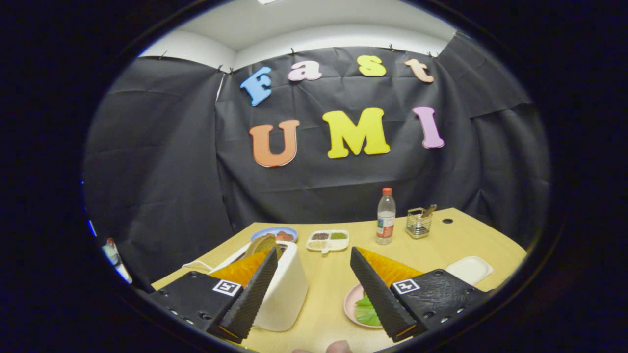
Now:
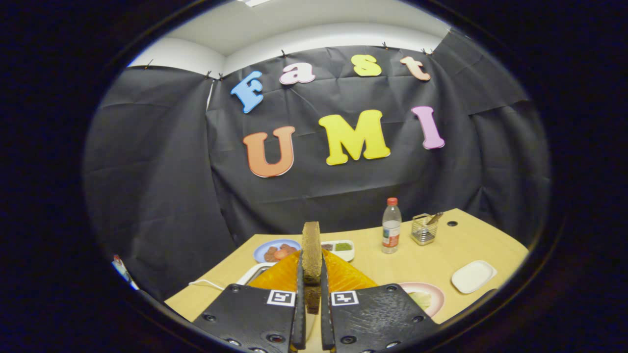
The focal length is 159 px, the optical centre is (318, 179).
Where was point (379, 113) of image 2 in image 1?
[380, 112]
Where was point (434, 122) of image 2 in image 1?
[435, 122]
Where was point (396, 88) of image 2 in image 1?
[399, 88]
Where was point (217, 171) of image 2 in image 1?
[221, 159]
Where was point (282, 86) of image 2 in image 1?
[289, 82]
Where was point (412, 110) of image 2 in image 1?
[413, 110]
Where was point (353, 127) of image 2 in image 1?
[355, 123]
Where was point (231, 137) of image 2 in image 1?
[238, 128]
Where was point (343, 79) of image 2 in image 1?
[348, 78]
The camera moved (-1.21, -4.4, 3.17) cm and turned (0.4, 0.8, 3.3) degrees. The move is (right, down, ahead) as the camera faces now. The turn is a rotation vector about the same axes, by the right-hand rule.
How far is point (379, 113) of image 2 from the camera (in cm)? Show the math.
Same point in image 1: (380, 112)
Lens distortion: too large to triangulate
Estimated depth: about 78.0 cm
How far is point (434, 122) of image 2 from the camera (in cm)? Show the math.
Same point in image 1: (435, 122)
Lens distortion: too large to triangulate
Estimated depth: about 71.1 cm
